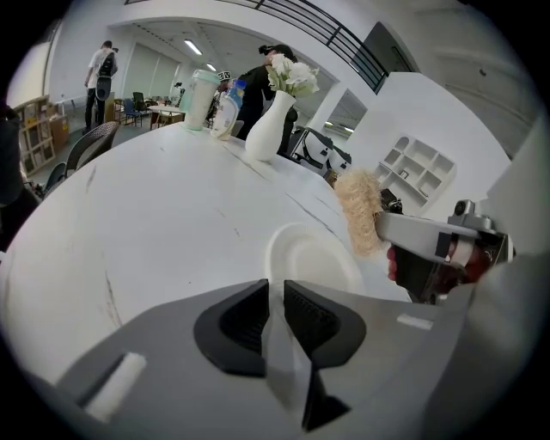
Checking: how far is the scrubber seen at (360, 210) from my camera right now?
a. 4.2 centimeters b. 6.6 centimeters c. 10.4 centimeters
c.
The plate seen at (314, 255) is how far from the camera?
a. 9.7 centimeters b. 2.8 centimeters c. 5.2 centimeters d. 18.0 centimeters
d.
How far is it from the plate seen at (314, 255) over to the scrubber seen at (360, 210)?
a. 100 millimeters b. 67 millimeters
a.
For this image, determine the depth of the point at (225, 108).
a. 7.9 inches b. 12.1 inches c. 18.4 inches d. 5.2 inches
b.
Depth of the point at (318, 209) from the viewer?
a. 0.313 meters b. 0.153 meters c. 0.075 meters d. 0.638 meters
a.
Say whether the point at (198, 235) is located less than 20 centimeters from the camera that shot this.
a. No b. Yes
b.
